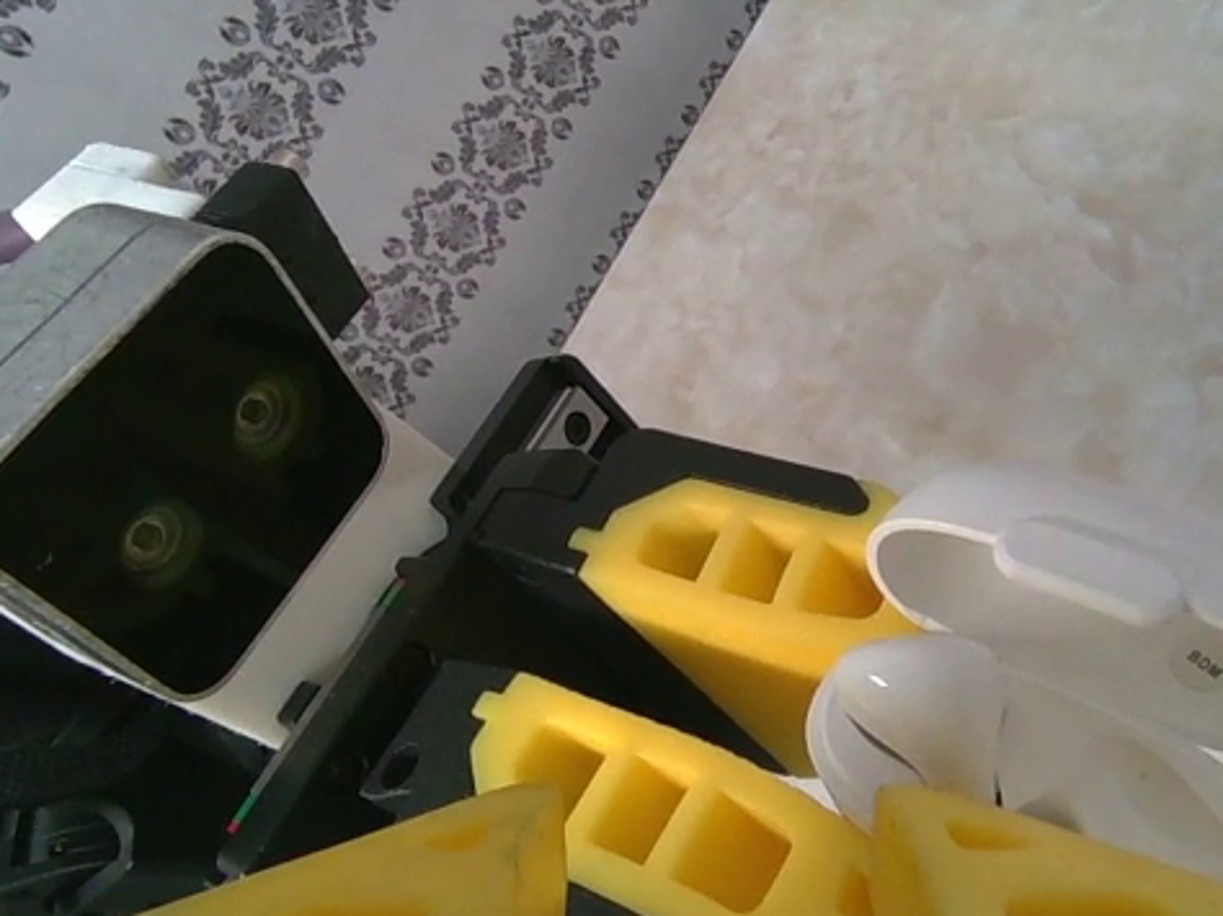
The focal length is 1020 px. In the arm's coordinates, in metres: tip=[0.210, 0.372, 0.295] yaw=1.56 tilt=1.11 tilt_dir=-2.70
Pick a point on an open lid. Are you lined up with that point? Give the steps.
Open lid: at (1126, 607)
Spot straight below the gripper: (818, 847)
Error right in the picture ≈ 0.037 m
Error up in the picture ≈ 0.017 m
Picture right, in the arm's axes = (cos(yaw), sin(yaw)) = (cos(1.56), sin(1.56)) = (0.011, 1.000)
Picture up, in the arm's axes = (-sin(yaw), cos(yaw)) = (-1.000, 0.011)
Move = error right × picture right + error up × picture up = 0.037 × (0.011, 1.000) + 0.017 × (-1.000, 0.011) = (-0.017, 0.037) m
New position = tip + move = (0.210, 0.372) + (-0.017, 0.037) = (0.193, 0.409) m
Distance to move = √((-0.017)² + 0.037²) = 0.041 m
Lined up (within 0.02 m)? 0.041 ≥ 0.02, so no
